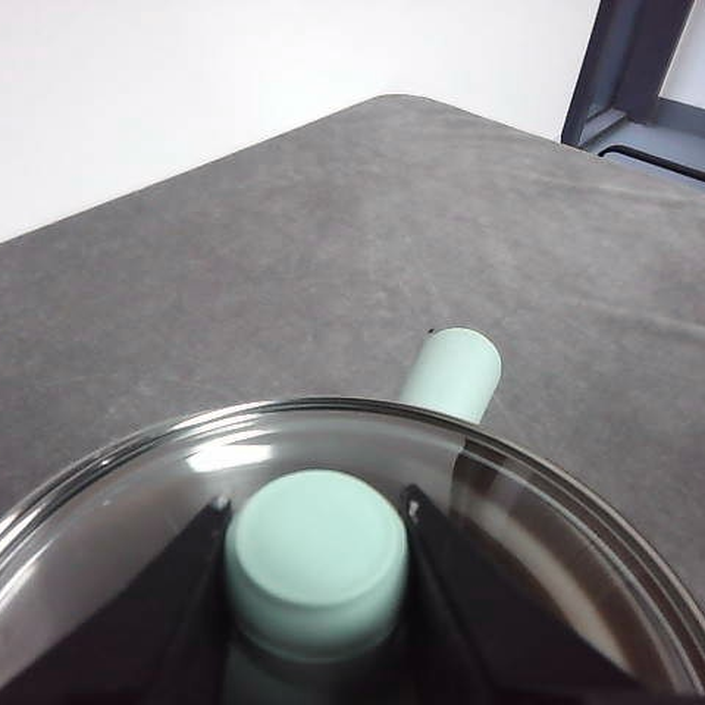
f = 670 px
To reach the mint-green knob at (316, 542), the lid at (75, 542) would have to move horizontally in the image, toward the right.
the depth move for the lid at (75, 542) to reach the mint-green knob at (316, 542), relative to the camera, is closer
